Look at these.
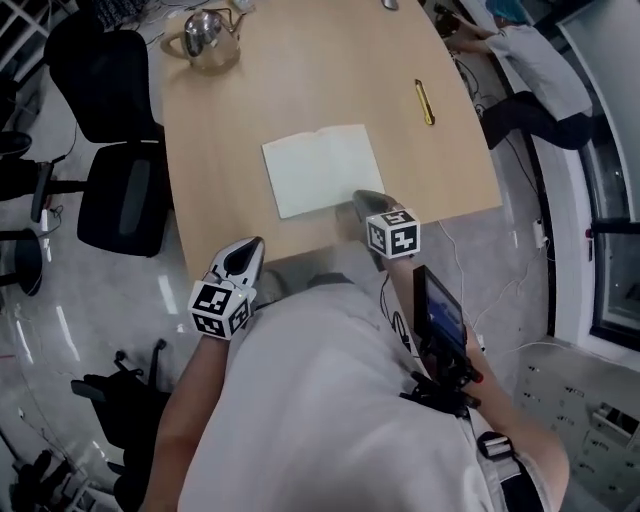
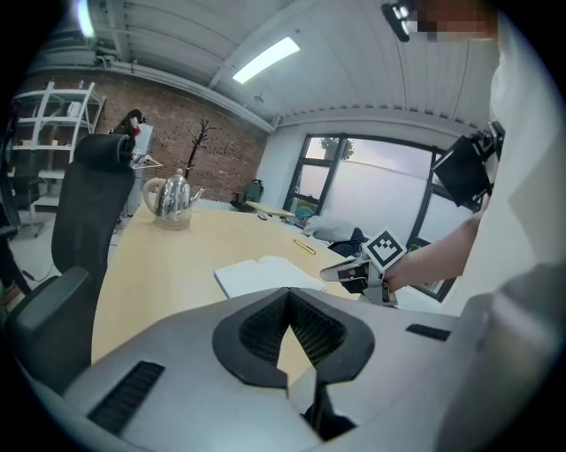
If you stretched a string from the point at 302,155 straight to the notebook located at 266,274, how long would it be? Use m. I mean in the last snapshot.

3.34

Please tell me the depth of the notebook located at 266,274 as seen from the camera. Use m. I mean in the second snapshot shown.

0.40

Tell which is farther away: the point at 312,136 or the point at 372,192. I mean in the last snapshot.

point at 312,136

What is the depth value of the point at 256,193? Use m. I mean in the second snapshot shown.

3.32

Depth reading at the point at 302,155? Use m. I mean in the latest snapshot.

3.11

